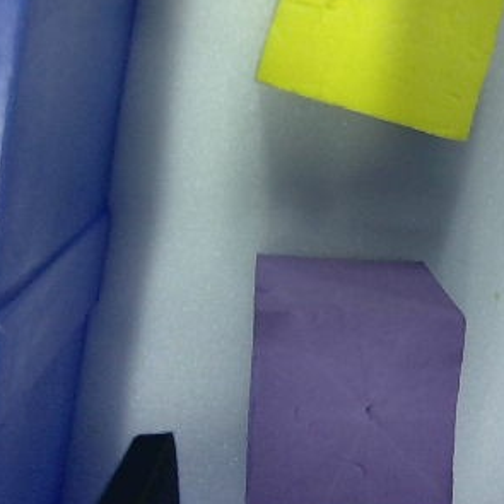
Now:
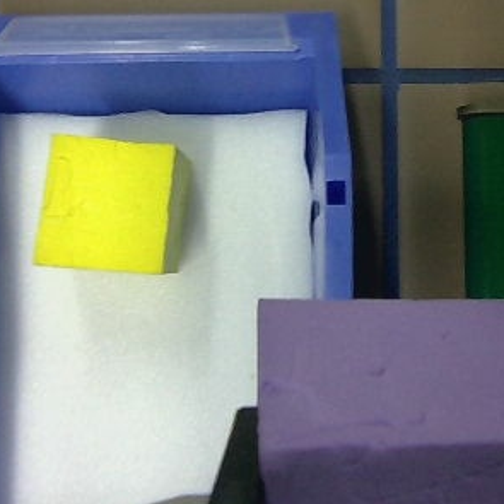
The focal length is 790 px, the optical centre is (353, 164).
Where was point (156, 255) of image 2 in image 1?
[461, 108]
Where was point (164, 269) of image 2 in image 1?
[461, 130]
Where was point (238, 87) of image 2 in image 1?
out of view
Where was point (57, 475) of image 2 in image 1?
[192, 386]
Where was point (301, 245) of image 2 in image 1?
out of view
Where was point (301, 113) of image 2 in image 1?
out of view
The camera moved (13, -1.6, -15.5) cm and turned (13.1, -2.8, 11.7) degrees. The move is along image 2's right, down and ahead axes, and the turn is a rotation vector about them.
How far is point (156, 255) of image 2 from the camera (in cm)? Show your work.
In image 1: (461, 108)
Lens distortion: small
With the camera's turn undone = (461, 108) rotated by (-13.1, 2.8, -11.7) degrees = (506, 264)
Shift in x = 506 - 156 = 350 px
Pixels from centre = 506 - 353 = 153 px
Depth = (focal length × move right - pixels from centre × move ahead) / shift = (790 × 13 - 153 × (-15.5)) / 350 = (10270 - (-2371.5)) / 350 = 12641.5 / 350 = 36.1 cm
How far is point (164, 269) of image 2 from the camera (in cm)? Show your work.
In image 1: (461, 130)
Lens distortion: small
With the camera's turn undone = (461, 130) rotated by (-13.1, 2.8, -11.7) degrees = (512, 286)
Shift in x = 512 - 164 = 348 px
Pixels from centre = 512 - 353 = 159 px
Depth = (focal length × move right - pixels from centre × move ahead) / shift = (790 × 13 - 159 × (-15.5)) / 348 = (10270 - (-2464.5)) / 348 = 12734.5 / 348 = 36.6 cm
